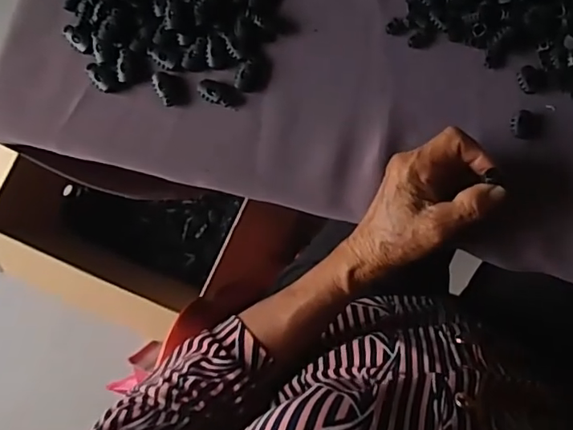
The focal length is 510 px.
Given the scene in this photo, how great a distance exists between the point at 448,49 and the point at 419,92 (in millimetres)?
43

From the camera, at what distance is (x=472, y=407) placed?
0.288 m

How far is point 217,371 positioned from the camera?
1.237 feet

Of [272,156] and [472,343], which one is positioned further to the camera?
[272,156]

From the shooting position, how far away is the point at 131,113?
1.449ft

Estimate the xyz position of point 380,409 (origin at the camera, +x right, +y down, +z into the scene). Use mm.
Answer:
(51, 98, 275)

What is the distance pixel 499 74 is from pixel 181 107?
26.0 cm

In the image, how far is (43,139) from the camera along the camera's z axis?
17.88 inches

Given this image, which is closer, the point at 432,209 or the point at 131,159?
the point at 432,209

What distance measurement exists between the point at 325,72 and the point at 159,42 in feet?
0.455

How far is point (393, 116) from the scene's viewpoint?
0.400 m

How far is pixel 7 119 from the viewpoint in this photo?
45.7 centimetres

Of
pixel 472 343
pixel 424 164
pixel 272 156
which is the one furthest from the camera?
pixel 272 156

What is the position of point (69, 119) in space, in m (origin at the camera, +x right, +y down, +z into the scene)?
(-0.174, -0.083, 0.452)

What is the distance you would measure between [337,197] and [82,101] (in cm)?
22.6

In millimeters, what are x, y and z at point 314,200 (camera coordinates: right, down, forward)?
(24, -14, 412)

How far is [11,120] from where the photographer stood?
17.98 inches

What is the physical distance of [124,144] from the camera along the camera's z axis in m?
0.440

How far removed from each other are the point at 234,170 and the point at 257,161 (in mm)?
19

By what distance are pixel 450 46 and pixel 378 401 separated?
0.889 feet

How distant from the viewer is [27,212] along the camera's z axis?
0.922 meters

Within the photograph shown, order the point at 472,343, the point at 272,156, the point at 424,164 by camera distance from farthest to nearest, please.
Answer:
1. the point at 272,156
2. the point at 472,343
3. the point at 424,164

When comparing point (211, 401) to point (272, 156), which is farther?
point (272, 156)
